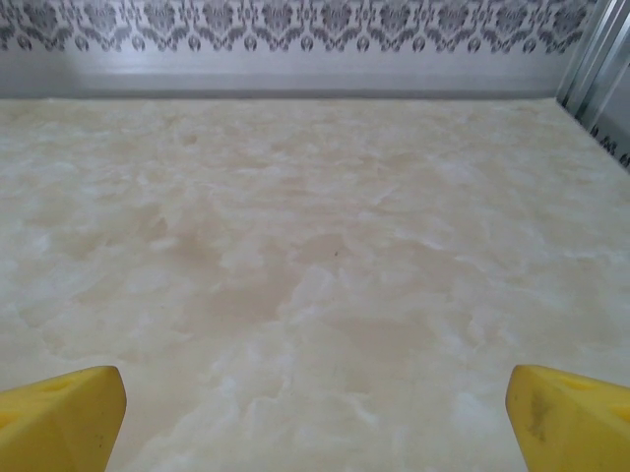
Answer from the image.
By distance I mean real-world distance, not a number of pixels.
How far do you reckon point (437, 89) is from point (326, 323)? Use a full sentence.
Point (437, 89) and point (326, 323) are 34.0 cm apart.
Tell me how far into the scene point (326, 323) sits, measured from the camera. Use a full sentence.
Relative to the camera, point (326, 323) sits at a depth of 21.0 cm.
Tell me the distance from the viewpoint to point (437, 89). Use a full sentence.
Point (437, 89) appears at a camera distance of 43.7 cm.
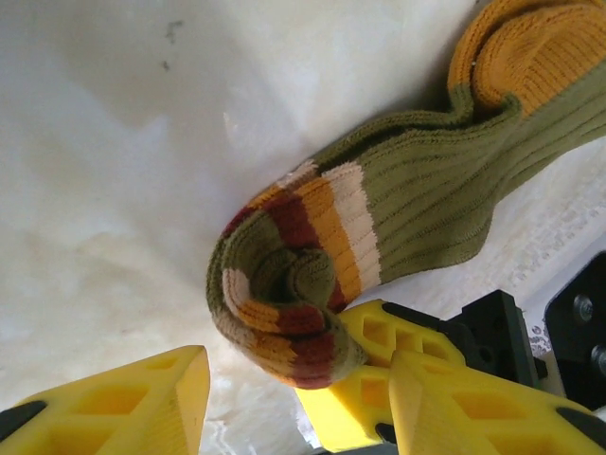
How far do you reckon point (416, 317) is from point (387, 99)? Use a full sentence.
Point (416, 317) and point (387, 99) are 9.2 cm apart.
Tell me how far into the scene point (204, 93) sits, measured from the camera. Use a full sentence.
Relative to the camera, point (204, 93) sits at a depth of 7.1 cm.
Tell me the distance from the viewpoint to point (416, 317). Use a full sentence.
Point (416, 317) appears at a camera distance of 15.4 cm.
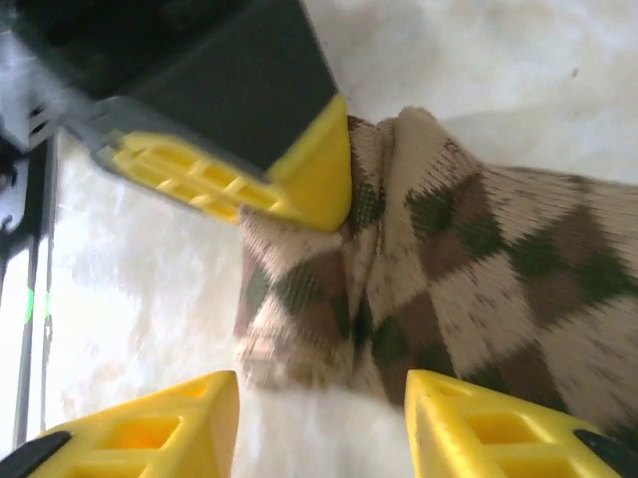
How far do you reckon point (460, 377) is from point (107, 236)? Use a full sentence.
Point (460, 377) and point (107, 236) are 18.8 cm apart.
Tell me how far into the scene point (541, 25) sits, measured from the camera. Use a full sentence.
Relative to the camera, point (541, 25) sits at a depth of 14.0 cm.
Tell me the distance from the viewpoint to point (107, 236). Use a full sentence.
Point (107, 236) appears at a camera distance of 20.9 cm.
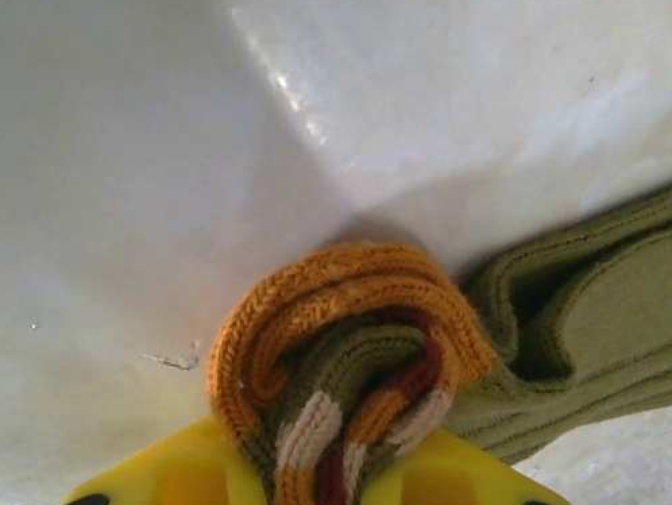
How far do you reckon point (205, 315) is from point (369, 35)? Use a full sentence.
Point (205, 315) and point (369, 35) are 4.6 cm apart.
Tell me how far into the scene point (589, 166) sits, measured from the camera. Use a full sentence.
Relative to the camera, point (589, 166) sits at a depth of 9.3 cm.
Tell me the distance from the viewpoint to point (369, 35). Use a full sentence.
Point (369, 35) appears at a camera distance of 6.0 cm.
